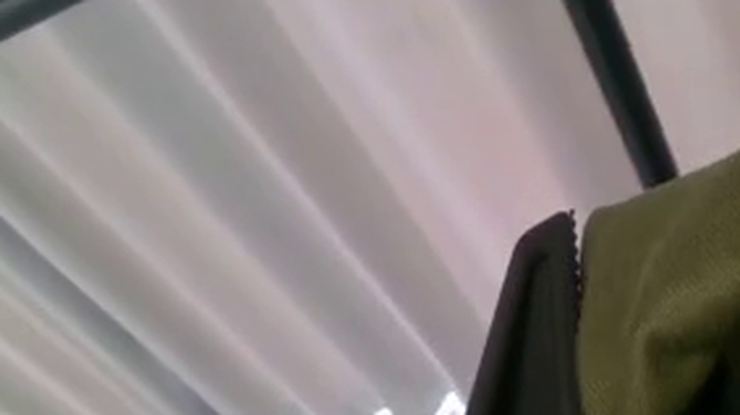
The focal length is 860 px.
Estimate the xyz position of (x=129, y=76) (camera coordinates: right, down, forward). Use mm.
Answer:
(-350, -191, 1346)

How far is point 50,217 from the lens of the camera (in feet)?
5.17

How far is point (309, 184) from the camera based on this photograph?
138.5 cm

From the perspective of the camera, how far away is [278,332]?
1664 millimetres

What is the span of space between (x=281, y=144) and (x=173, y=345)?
57.9 cm

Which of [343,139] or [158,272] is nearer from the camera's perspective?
[343,139]

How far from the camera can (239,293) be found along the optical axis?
5.276ft

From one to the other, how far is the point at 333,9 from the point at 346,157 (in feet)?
0.86

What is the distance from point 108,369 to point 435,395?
0.64 m

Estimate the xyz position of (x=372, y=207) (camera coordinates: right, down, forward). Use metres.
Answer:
(0.008, 0.003, 1.442)

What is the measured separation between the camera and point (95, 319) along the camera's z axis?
168.4cm

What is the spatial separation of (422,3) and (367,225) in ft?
1.37

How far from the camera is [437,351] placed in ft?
5.12

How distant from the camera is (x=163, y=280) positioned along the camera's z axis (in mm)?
1628

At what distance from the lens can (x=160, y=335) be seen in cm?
170.6

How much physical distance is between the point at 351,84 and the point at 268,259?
14.56 inches

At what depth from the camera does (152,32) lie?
129.8 centimetres

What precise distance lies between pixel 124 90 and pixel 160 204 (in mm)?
228

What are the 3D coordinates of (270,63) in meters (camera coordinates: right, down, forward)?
(-0.140, -0.209, 1.304)
